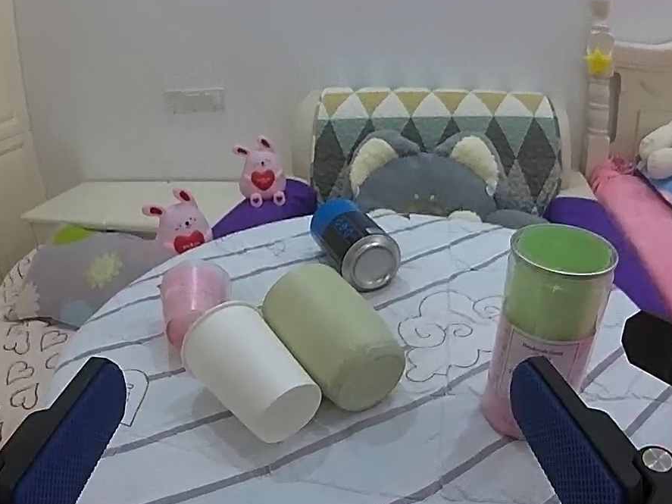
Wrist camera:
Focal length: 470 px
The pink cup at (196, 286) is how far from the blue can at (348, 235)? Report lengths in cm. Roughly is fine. 16 cm
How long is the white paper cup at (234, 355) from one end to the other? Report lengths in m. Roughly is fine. 0.10 m
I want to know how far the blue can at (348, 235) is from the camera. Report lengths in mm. 465 mm
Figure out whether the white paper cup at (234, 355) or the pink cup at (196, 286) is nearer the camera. the white paper cup
